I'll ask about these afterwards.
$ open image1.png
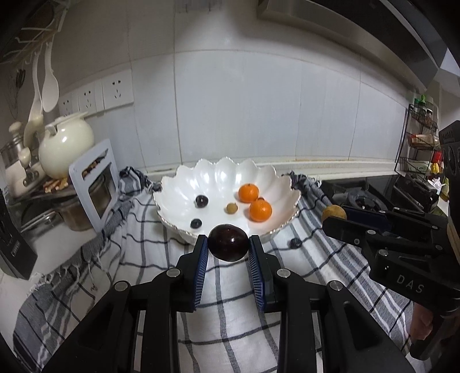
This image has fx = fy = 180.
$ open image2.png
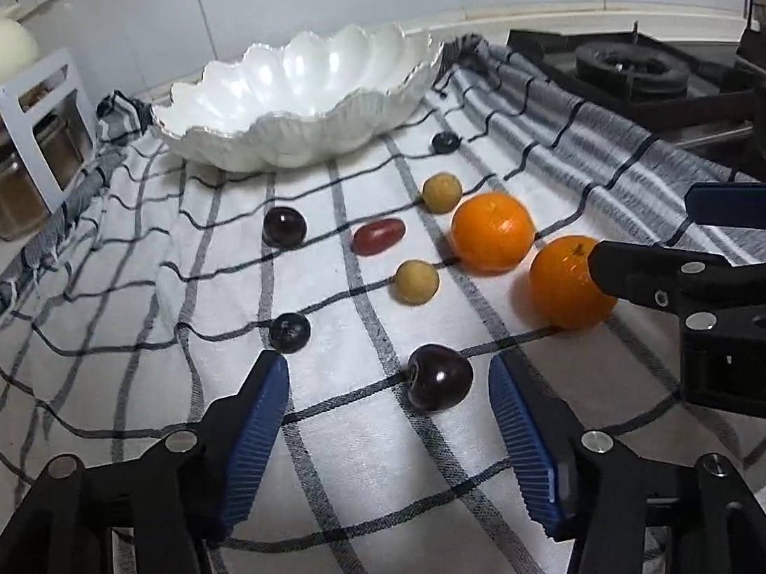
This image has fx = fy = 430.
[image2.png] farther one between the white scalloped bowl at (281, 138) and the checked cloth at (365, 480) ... The white scalloped bowl.
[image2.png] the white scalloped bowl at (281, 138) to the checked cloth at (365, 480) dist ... 22.8 cm.
